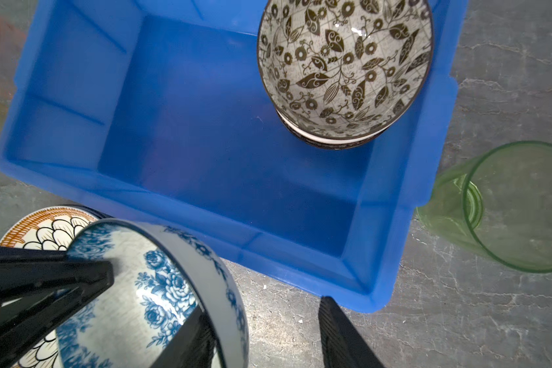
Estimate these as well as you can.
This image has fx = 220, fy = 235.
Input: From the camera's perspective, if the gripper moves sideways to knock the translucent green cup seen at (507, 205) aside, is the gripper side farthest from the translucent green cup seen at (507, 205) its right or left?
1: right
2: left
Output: 2
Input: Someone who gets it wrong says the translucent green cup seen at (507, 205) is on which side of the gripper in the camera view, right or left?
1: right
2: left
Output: 2
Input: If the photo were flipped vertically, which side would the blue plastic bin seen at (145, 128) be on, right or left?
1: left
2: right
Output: 1
